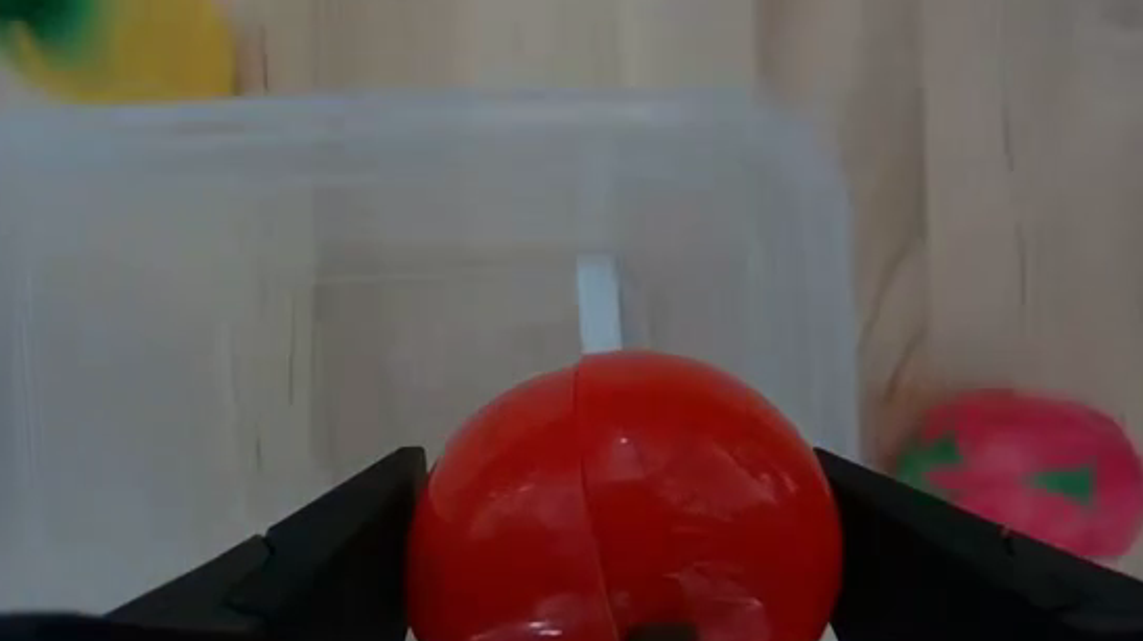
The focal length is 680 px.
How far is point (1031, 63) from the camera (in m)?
0.223
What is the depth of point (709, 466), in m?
0.080
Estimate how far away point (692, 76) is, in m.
0.220
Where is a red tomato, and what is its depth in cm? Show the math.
Pixel: (619, 539)
Edge pixels: (408, 544), (841, 544)
Size in pixels = 841 - 408 = 433 px
Actual size ≈ 5.4 cm
Depth = focal length · actual size / size in pixels = 680 · 5.4 / 433 = 8.5 cm
